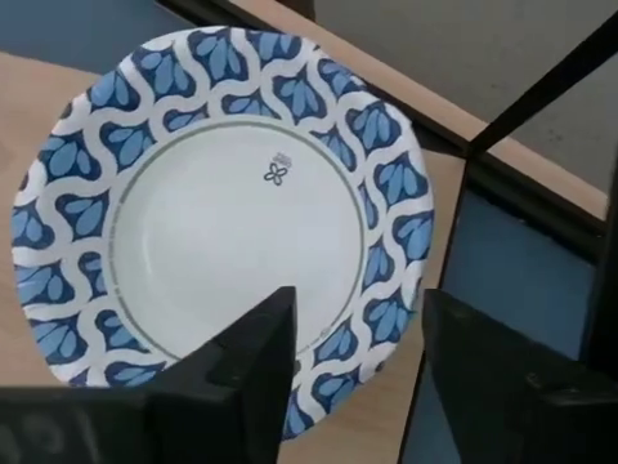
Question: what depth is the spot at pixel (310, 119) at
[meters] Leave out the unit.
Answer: 0.200

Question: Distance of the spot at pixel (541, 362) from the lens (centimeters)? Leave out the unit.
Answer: 6.4

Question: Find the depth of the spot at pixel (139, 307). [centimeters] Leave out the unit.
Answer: 19.9

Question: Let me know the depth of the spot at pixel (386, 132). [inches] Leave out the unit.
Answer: 6.9

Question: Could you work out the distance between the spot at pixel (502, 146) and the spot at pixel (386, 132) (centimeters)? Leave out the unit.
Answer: 12.2

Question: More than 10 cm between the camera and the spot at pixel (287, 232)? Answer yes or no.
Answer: yes

